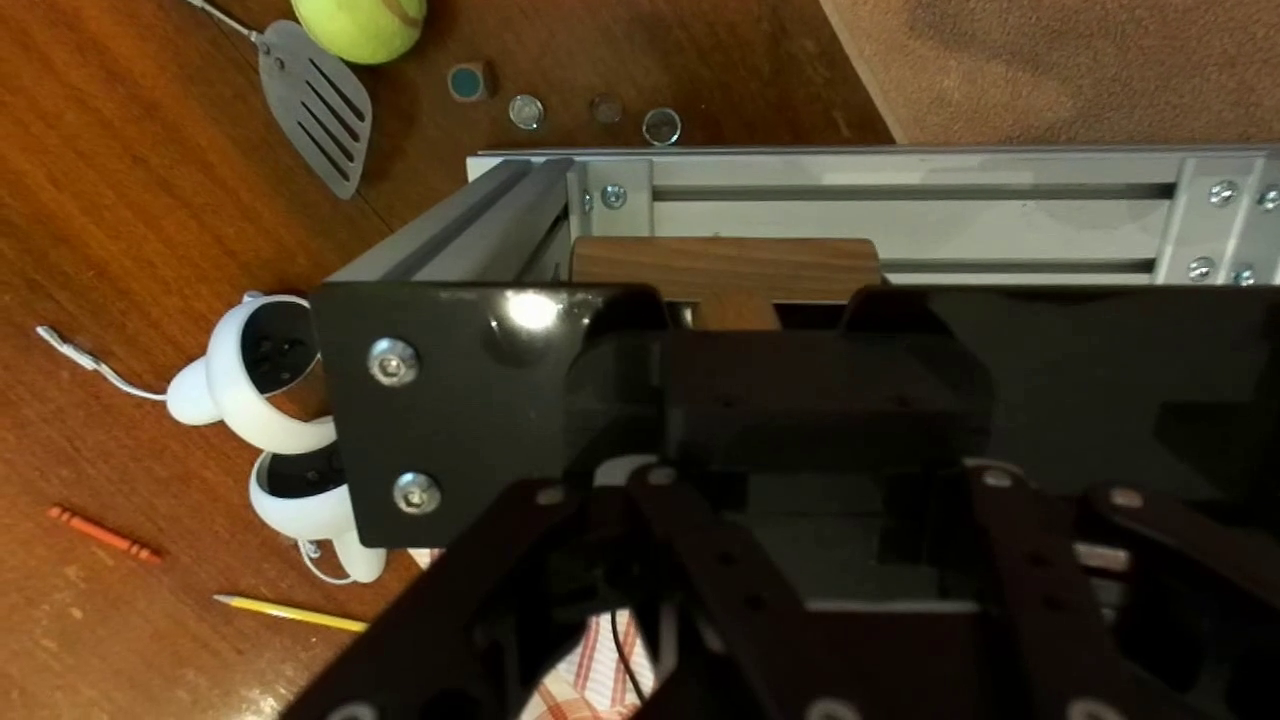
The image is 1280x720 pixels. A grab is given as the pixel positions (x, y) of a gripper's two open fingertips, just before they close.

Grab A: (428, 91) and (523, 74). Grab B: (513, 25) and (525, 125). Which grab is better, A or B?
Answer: A

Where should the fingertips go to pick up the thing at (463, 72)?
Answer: [[439, 84], [510, 77]]

